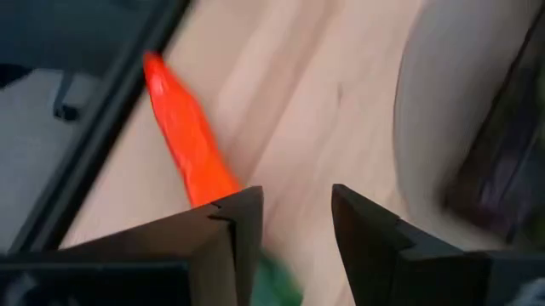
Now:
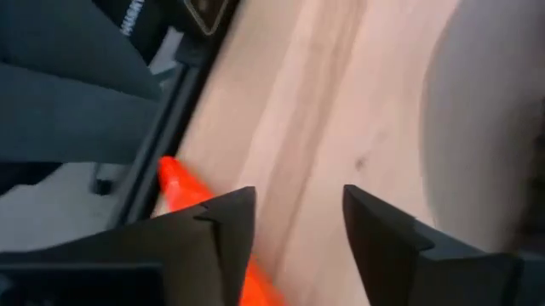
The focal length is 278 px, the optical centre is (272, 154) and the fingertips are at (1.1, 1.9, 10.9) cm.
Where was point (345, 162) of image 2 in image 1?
[327, 89]
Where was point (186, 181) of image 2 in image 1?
[171, 82]
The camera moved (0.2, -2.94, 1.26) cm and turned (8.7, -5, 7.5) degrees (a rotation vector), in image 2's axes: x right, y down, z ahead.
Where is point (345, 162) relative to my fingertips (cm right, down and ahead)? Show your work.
Match in image 1: (327, 89)
Lens distortion: small
Corrected for the turn = (327, 89) rotated by (-8.7, 5, -7.5) degrees = (345, 123)
Parallax in y = 123 − 162 = -39 px
Pixels from centre = 123 − 154 = -31 px
Depth = (focal length × move down − pixels from centre × move ahead) ÷ parallax = (278 × (-2.94) − (-31) × 1.26) ÷ (-39) = (-817.32 − (-39.06)) ÷ (-39) = -778.26 ÷ (-39) = 20.0 cm
Right of the camera = (x − centre x) × depth ÷ focal length = (345 − 272) × 20.0 ÷ 278 = 5.3 cm
Down from the camera = (y − centre y) × depth ÷ focal length = (162 − 154) × 20.0 ÷ 278 = 0.6 cm
From the fingertips = (right, down, depth) − fingertips = (5.3, 0.6, 20.0) − (1.1, 1.9, 10.9) = (4.2, -1.3, 9.1) cm
Between the fingers? no
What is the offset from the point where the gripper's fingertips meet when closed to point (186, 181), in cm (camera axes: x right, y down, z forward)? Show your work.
Match in image 1: (171, 82)
Lens distortion: small
Corrected for the turn = (171, 82) rotated by (-8.7, 5, -7.5) degrees = (194, 138)
Parallax in y = 138 − 181 = -43 px
Pixels from centre = 138 − 154 = -16 px
Depth = (focal length × move down − pixels from centre × move ahead) ÷ parallax = (278 × (-2.94) − (-16) × 1.26) ÷ (-43) = (-817.32 − (-20.16)) ÷ (-43) = -797.16 ÷ (-43) = 18.5 cm
Right of the camera = (x − centre x) × depth ÷ focal length = (186 − 272) × 18.5 ÷ 278 = -5.7 cm
Down from the camera = (y − centre y) × depth ÷ focal length = (181 − 154) × 18.5 ÷ 278 = 1.8 cm
From the fingertips = (right, down, depth) − fingertips = (-5.7, 1.8, 18.5) − (1.1, 1.9, 10.9) = (-6.8, -0.1, 7.6) cm
Between the fingers? no
